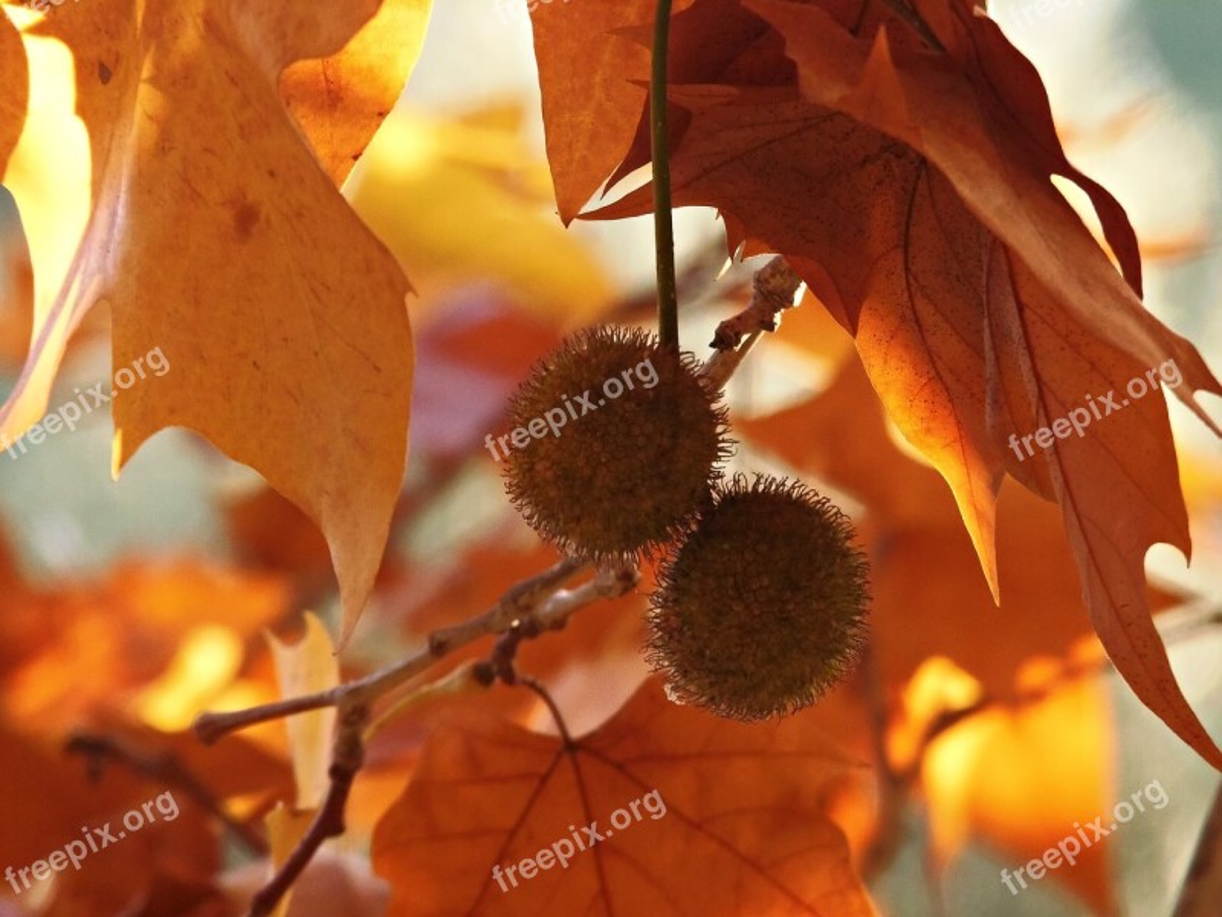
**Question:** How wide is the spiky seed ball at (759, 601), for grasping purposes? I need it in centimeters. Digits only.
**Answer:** 2.9

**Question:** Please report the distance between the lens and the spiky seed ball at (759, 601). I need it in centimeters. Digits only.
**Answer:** 24.8

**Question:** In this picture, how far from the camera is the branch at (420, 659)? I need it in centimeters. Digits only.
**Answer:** 27.3

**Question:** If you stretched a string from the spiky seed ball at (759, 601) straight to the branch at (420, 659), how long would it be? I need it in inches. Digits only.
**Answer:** 2.0

